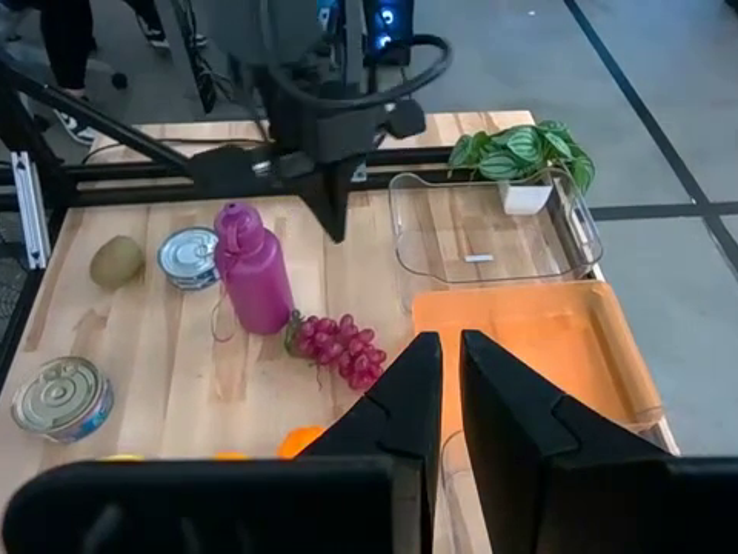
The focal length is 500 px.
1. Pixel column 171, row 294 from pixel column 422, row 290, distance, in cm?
~33.1 cm
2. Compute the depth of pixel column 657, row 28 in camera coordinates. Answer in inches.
~106.9 in
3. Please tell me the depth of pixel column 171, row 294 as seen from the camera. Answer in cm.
~68.0 cm
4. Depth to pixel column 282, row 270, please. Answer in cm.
~57.8 cm
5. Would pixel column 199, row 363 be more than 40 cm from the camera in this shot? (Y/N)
Y
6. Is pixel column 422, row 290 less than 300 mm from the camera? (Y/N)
N
